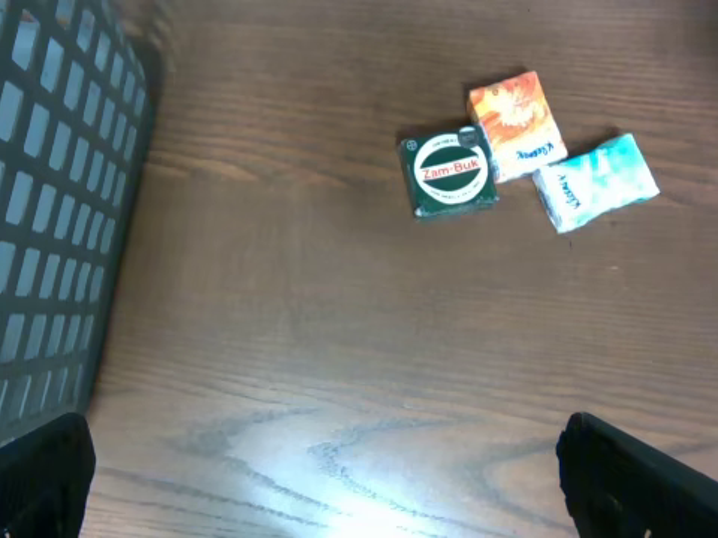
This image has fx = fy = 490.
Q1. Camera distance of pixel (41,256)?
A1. 25.7 centimeters from the camera.

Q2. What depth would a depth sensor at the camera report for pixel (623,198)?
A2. Close to 37.0 centimeters.

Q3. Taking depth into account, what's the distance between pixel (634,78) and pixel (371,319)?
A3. approx 29.4 centimeters

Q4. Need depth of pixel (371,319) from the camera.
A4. Pixel (371,319) sits about 38.8 centimeters away.

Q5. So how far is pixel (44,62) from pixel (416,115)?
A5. I get 27.3 centimeters.

